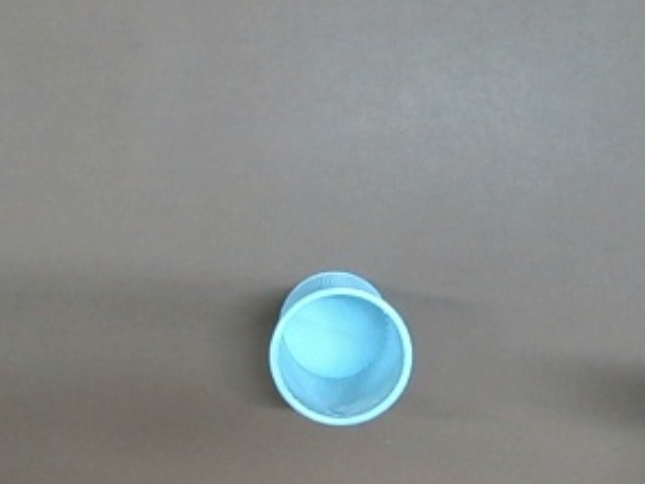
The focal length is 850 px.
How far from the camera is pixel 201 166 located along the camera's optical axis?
2.033ft

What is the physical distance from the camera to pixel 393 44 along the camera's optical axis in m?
0.618

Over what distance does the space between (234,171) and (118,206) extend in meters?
0.090

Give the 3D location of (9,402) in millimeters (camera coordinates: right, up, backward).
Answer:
(-240, -123, -628)

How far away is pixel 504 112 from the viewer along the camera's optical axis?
24.53 inches

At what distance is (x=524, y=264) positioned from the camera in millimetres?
632

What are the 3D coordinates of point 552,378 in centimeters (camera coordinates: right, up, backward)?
(17.2, -10.3, -63.8)

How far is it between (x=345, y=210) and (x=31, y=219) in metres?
0.233

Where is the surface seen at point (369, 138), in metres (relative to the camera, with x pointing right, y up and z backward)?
(0.033, 0.075, -0.622)

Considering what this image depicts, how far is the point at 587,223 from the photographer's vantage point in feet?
2.069

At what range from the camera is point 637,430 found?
64.3 cm

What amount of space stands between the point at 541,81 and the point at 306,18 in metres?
0.175

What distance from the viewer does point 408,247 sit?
2.062 ft

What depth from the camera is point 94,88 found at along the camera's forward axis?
61.3 cm

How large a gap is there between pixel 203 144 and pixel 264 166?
0.047 m

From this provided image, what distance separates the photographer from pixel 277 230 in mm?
625

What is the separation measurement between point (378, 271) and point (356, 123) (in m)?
0.110

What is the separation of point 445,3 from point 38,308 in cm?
37.4
